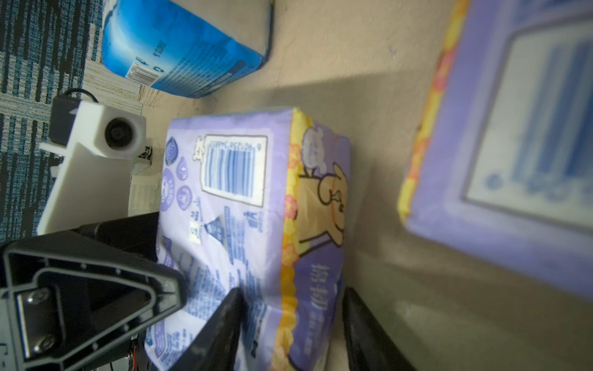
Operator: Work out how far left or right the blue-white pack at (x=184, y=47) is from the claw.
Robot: Left 7.4 centimeters.
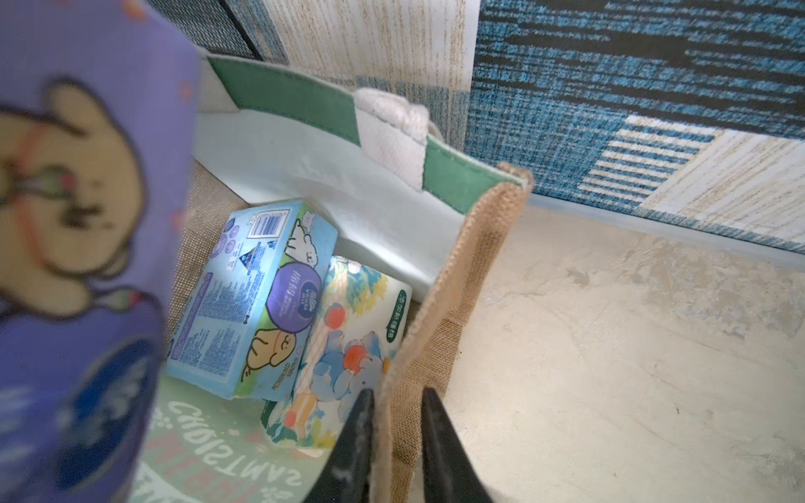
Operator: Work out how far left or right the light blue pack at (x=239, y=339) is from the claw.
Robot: Left 11.5 centimeters.
